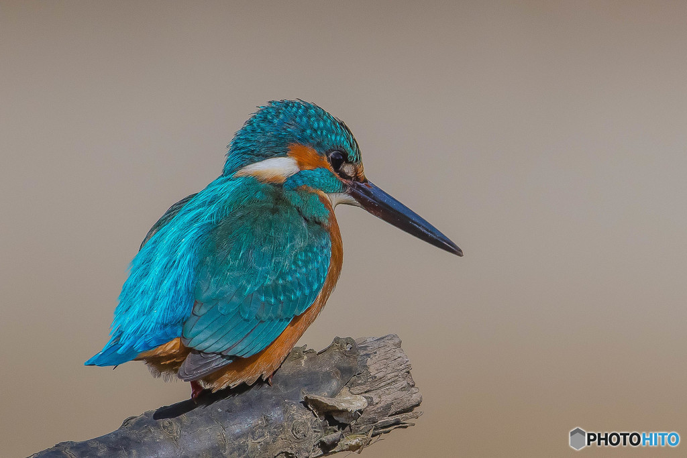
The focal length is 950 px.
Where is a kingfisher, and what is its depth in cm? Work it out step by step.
Position in the image: (250, 253)
Endpoints: (148, 366), (354, 138)
Size in pixels = √((354 − 148)² + (366 − 138)²) = 307 px
Actual size ≈ 9.1 cm
Depth = focal length × actual size / size in pixels = 950 × 9.1 / 307 = 28.2 cm
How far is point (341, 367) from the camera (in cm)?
29.1
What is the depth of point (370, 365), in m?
0.30
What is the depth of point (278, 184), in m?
0.30
